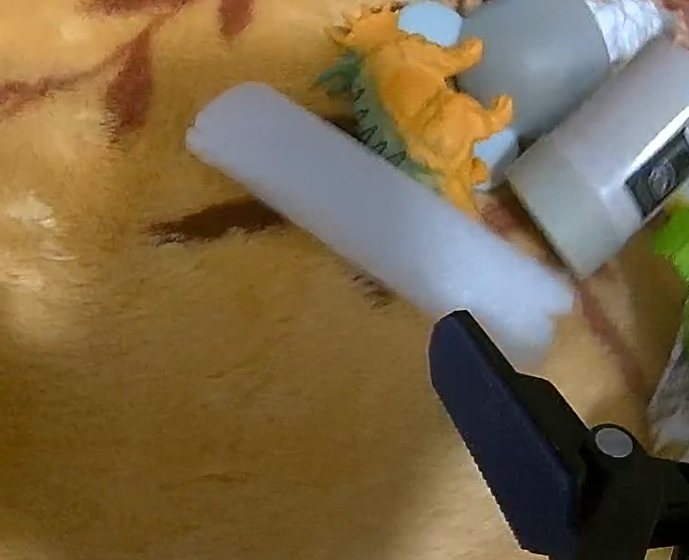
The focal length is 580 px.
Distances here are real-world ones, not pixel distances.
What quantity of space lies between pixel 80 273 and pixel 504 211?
14.3cm

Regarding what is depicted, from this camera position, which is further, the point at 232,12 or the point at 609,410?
the point at 232,12

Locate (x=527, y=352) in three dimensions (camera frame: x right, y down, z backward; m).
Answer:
(0.049, 0.020, -0.146)

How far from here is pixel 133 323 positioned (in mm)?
126

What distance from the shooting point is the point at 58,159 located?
5.67 inches

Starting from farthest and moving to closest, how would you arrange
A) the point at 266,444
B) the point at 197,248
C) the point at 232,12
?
the point at 232,12
the point at 197,248
the point at 266,444

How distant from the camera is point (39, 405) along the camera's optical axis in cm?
10.7

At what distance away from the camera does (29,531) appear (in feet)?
0.307

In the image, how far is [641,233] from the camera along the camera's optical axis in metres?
0.226

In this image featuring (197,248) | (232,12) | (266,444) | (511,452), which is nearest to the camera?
(511,452)

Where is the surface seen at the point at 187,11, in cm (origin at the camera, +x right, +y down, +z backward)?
(-5.4, -9.6, -18.4)

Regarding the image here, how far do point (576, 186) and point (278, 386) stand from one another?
4.32 inches

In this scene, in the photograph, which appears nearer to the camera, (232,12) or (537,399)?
(537,399)

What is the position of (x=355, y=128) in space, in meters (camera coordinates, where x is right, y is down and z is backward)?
(0.004, -0.050, -0.189)

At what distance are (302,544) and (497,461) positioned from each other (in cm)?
4.8

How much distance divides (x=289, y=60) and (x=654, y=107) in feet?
0.419

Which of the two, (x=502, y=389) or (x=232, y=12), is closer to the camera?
(x=502, y=389)

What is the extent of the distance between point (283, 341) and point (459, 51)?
0.114 metres

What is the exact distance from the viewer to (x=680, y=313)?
208 millimetres

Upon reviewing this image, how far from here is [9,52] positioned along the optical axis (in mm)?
158

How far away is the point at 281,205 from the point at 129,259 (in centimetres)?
4.3

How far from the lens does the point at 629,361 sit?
0.179m

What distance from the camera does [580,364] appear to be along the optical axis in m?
0.170
